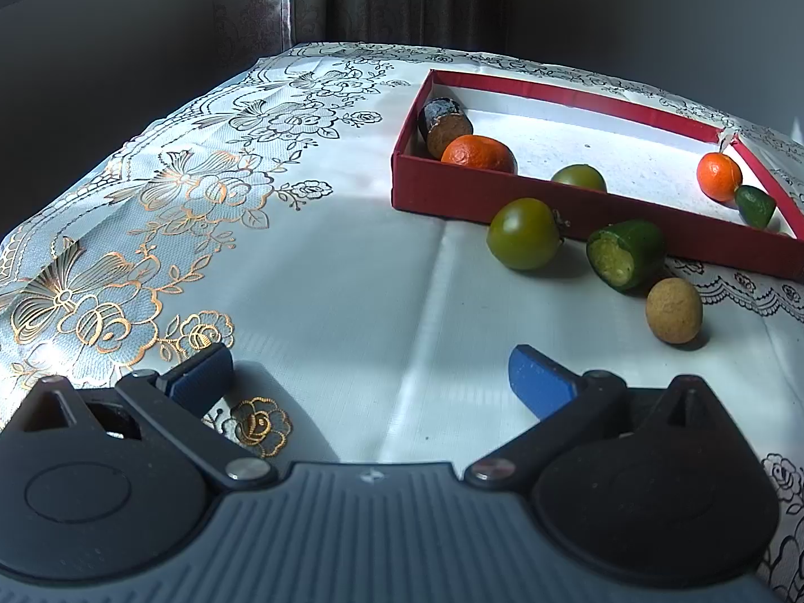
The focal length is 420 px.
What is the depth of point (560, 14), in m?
1.011
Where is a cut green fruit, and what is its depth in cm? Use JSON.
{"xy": [624, 253], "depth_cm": 16.8}
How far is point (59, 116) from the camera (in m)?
0.515
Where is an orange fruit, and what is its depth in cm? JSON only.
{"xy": [474, 151], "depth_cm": 21.1}
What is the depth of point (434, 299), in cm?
17.9
